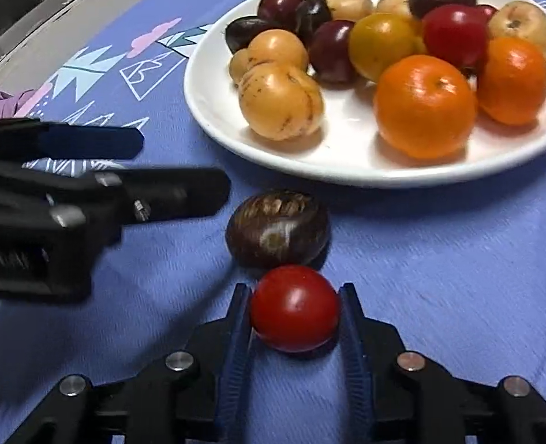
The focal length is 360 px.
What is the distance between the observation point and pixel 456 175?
11.7 centimetres

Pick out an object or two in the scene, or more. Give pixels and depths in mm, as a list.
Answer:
- blue tablecloth (530, 289): 114 mm

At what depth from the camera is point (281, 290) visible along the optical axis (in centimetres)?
11.1

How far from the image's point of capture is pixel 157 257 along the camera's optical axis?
0.177m

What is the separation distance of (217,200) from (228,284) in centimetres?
4.9

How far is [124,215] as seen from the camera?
9.2cm

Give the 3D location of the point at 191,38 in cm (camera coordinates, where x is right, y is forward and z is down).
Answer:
(-8.9, 33.2, -19.2)

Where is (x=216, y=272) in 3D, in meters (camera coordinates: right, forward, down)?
(-0.026, 0.162, 0.023)

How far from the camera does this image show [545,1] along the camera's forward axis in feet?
0.759

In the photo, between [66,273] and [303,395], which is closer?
[66,273]

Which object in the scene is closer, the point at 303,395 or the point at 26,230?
the point at 26,230

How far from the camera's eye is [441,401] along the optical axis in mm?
62

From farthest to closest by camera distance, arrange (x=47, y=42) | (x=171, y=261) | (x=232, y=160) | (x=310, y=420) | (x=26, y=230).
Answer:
(x=47, y=42) → (x=232, y=160) → (x=171, y=261) → (x=310, y=420) → (x=26, y=230)

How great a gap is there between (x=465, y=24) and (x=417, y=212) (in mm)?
90

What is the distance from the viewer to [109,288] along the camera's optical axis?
0.174 metres

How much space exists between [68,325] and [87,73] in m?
0.330

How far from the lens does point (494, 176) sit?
0.148 meters

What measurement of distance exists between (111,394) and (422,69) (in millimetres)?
159
